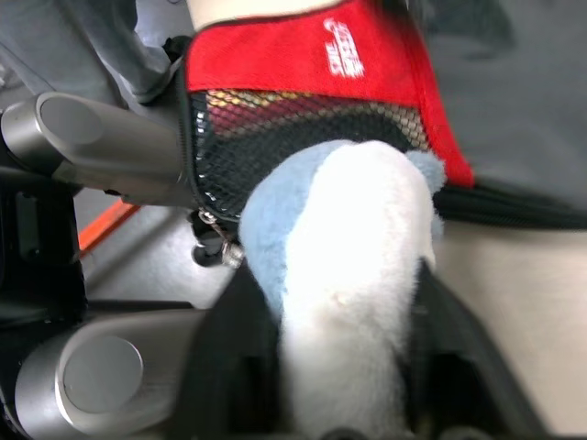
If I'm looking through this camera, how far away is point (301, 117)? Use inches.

About 6.7 inches

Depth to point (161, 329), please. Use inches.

About 12.0 inches

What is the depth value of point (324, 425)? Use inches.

About 2.3 inches

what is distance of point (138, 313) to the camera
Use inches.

About 12.5 inches

